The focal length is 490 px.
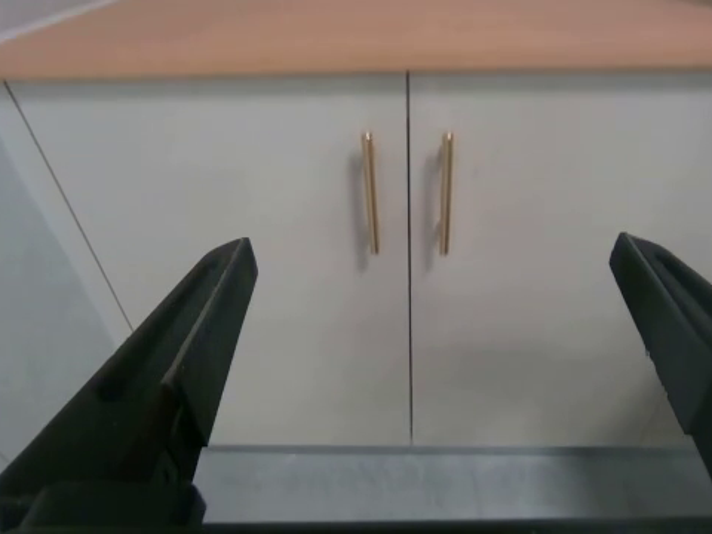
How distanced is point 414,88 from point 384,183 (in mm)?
109

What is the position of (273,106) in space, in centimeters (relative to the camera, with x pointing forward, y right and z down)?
(49.0, -8.0, -16.0)

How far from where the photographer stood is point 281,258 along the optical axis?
0.615m

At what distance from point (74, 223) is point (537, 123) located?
0.547 meters

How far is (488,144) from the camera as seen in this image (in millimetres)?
491

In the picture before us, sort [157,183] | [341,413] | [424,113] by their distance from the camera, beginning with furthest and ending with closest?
[341,413]
[157,183]
[424,113]

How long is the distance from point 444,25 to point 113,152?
0.387 metres

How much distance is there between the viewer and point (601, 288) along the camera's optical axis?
23.51 inches

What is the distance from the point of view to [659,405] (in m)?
0.733

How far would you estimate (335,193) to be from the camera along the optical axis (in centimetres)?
54.6

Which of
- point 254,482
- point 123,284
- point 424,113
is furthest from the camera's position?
point 254,482

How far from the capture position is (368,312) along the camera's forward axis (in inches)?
25.96

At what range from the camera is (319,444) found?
0.878 m

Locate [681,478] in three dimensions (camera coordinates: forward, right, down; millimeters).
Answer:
(850, 619, 403)

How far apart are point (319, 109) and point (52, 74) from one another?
0.257 meters

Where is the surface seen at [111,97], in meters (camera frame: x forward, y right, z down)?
(0.506, -0.242, -0.170)

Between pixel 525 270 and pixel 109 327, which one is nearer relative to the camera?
pixel 525 270

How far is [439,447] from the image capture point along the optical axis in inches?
33.75

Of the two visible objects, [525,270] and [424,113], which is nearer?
[424,113]

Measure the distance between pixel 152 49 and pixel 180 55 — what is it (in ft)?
0.148

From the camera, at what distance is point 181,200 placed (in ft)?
1.888

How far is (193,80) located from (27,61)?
6.31 inches

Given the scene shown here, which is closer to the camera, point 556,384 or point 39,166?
point 39,166
